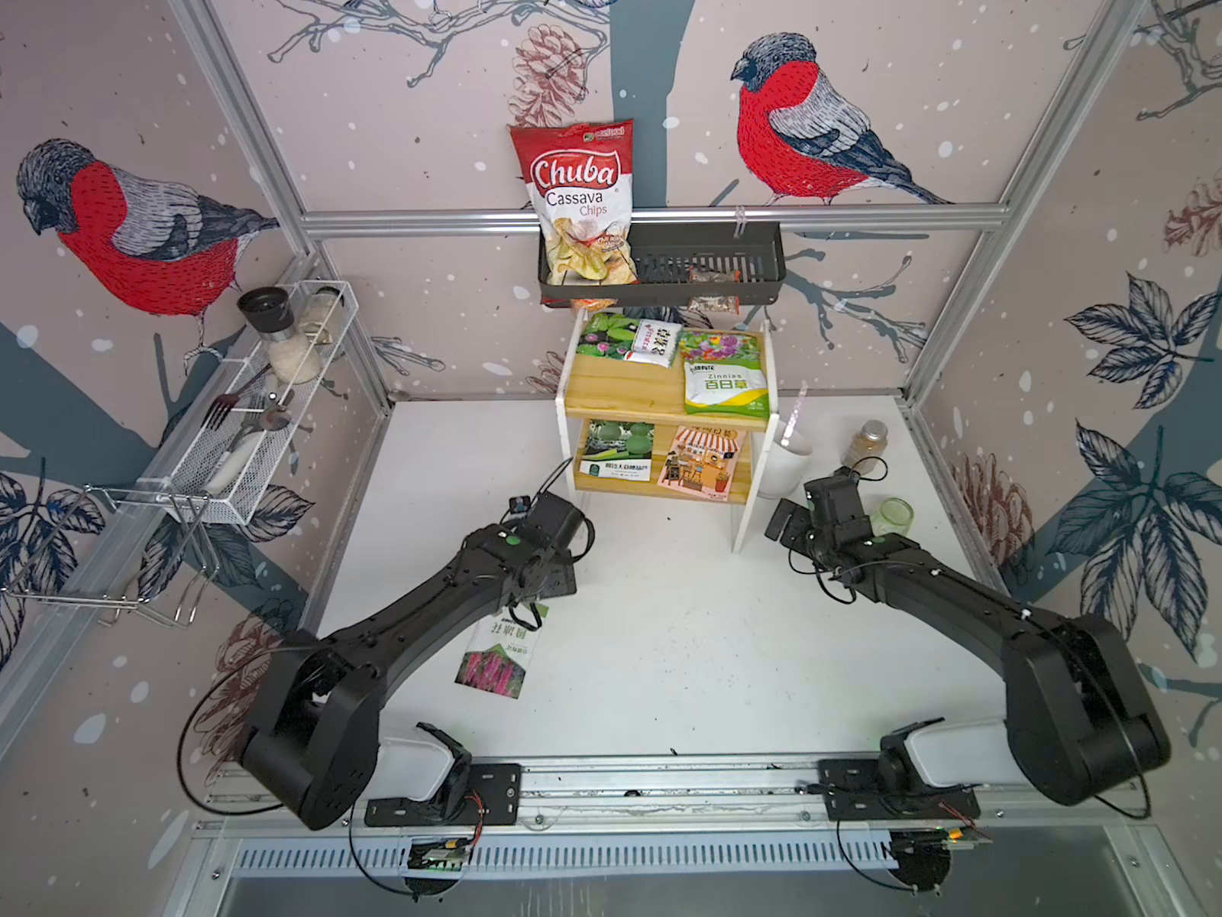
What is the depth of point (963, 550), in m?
0.997
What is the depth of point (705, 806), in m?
0.740
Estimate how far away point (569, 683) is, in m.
0.852
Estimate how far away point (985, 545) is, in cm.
104.6
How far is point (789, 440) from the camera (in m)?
1.032
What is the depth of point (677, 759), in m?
0.783
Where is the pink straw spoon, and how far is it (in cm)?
(789, 429), 103.5 cm
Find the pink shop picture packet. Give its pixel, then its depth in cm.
(704, 461), 91.0 cm
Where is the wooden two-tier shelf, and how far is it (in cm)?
(657, 411), 75.5 cm
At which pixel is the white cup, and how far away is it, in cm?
(800, 444), 102.8 cm
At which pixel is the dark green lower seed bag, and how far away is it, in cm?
(622, 452), 92.9 cm
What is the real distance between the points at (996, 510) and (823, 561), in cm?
50.3
